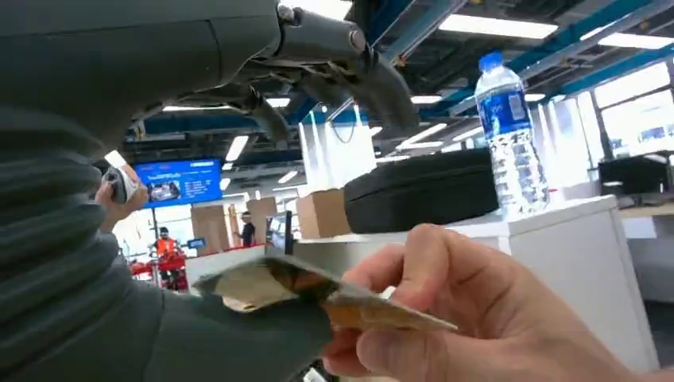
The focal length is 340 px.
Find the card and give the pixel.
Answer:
[317, 294]

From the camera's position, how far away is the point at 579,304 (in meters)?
0.396

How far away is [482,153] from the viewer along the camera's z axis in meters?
0.512

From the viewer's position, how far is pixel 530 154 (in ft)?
1.461
